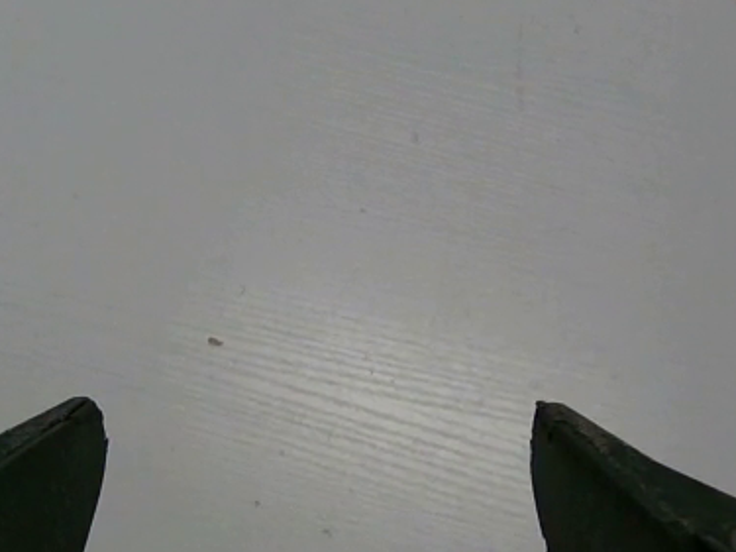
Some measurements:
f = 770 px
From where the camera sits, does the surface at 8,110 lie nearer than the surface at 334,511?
No.

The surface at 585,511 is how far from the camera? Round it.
11 cm.

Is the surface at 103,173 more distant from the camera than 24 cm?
Yes.

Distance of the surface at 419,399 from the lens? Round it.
37 cm.

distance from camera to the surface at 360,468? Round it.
35 cm.

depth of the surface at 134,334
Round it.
37 cm.

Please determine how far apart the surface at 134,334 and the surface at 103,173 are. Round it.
9 cm.

